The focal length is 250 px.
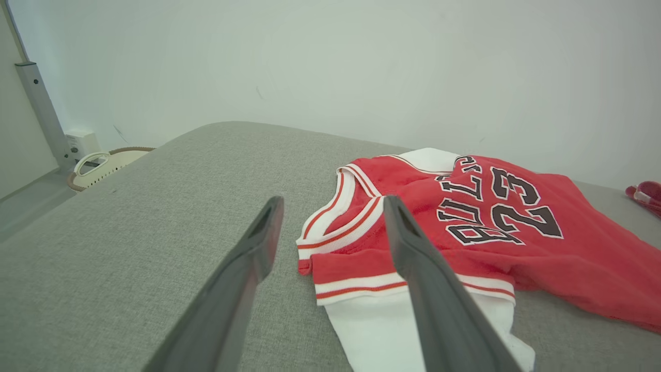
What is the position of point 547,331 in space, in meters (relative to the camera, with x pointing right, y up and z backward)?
(0.164, -0.101, -0.178)

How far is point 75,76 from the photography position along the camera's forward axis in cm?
64.5

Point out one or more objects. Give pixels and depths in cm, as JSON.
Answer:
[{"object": "jersey", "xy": [568, 248], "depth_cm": 24.2}]

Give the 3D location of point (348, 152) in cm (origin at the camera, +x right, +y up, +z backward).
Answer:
(2.9, 6.9, -38.3)

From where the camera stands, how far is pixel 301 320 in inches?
6.75

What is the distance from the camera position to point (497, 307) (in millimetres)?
173

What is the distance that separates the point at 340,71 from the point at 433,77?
8.06 inches

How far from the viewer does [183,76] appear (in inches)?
23.99

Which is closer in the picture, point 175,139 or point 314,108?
point 175,139

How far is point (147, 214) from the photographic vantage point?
236 mm

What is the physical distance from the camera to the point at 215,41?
0.562 metres

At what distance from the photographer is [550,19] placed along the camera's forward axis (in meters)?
0.455

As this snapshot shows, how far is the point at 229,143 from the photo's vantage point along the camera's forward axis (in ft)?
1.226

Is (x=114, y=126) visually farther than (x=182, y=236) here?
Yes

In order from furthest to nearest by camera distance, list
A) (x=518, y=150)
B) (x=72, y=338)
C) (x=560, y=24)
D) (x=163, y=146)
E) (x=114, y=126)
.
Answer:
(x=114, y=126) > (x=518, y=150) > (x=560, y=24) > (x=163, y=146) > (x=72, y=338)

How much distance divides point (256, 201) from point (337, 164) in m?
0.129

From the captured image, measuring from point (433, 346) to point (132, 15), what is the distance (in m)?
0.837

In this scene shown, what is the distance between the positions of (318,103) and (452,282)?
590 mm
